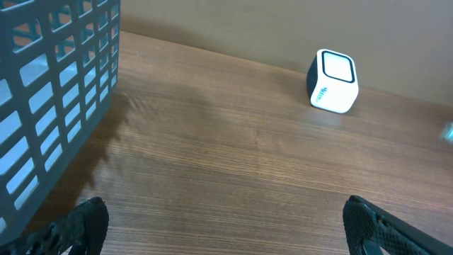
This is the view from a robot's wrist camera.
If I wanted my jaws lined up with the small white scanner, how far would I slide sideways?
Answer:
0.210m to the right
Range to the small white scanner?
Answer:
0.456m
